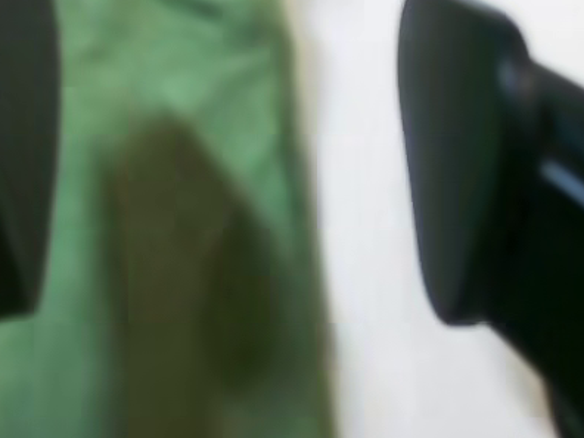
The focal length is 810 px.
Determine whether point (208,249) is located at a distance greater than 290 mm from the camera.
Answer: no
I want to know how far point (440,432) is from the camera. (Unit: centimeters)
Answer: 14.3 cm
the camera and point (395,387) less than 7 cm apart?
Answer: no
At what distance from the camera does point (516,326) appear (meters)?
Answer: 0.092 m
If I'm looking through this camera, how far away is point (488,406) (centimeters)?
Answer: 14.4 cm
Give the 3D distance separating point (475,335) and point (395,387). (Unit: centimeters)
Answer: 1.6 cm
